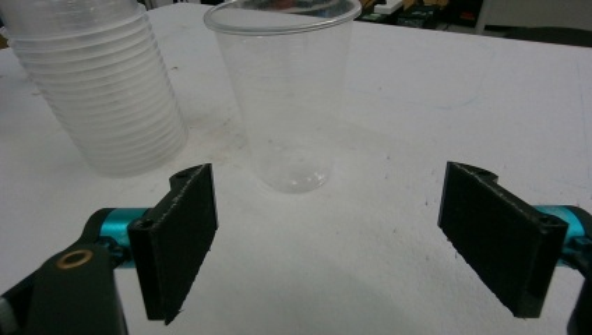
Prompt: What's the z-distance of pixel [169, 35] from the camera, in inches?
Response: 17.0 in

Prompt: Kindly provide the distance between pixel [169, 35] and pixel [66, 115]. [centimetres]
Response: 32.0 cm

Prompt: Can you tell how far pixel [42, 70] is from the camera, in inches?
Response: 5.8 in

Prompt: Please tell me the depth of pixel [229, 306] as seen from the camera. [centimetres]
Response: 13.1 cm

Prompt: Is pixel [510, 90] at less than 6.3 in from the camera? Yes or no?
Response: no

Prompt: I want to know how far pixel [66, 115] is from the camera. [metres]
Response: 0.162 m

